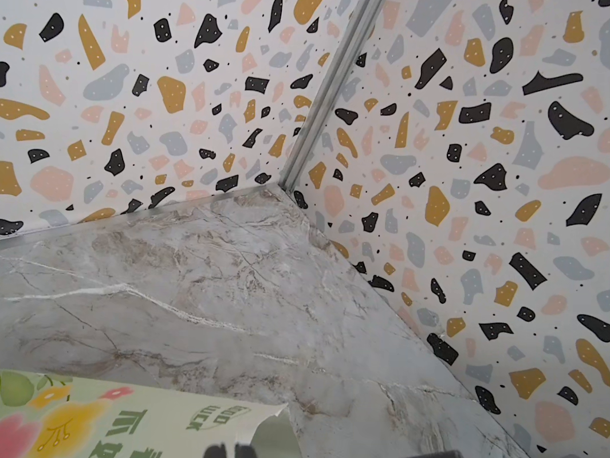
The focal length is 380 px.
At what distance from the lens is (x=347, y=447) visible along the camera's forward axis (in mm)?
484

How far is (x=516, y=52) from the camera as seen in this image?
1.989ft

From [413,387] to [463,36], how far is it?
496 millimetres

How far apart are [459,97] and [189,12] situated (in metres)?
0.423

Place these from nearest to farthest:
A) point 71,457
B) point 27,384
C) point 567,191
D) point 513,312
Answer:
point 71,457
point 27,384
point 567,191
point 513,312

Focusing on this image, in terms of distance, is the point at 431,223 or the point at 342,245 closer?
the point at 431,223

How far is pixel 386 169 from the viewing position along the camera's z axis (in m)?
0.743

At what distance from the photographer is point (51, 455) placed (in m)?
0.155

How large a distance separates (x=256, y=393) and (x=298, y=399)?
5.8 centimetres

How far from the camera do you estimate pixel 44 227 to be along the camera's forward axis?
0.507 meters

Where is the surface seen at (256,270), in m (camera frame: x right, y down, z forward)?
(-0.082, 0.066, 0.622)

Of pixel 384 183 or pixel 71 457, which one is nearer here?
pixel 71 457

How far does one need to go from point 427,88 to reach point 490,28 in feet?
0.343

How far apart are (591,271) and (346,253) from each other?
14.93 inches

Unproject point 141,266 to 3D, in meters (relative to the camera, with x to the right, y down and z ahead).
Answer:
(-0.238, 0.052, 0.523)

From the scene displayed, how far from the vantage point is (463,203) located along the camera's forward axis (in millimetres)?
680

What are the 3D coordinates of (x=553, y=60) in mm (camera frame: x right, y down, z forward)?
(318, -206, 586)

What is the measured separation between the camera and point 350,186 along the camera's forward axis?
2.610 feet

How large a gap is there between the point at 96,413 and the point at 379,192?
65.1cm

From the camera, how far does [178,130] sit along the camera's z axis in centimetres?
58.0

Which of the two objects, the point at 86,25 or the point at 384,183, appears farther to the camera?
the point at 384,183

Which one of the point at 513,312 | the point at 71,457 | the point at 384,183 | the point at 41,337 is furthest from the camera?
the point at 384,183

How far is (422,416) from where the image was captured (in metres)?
0.573
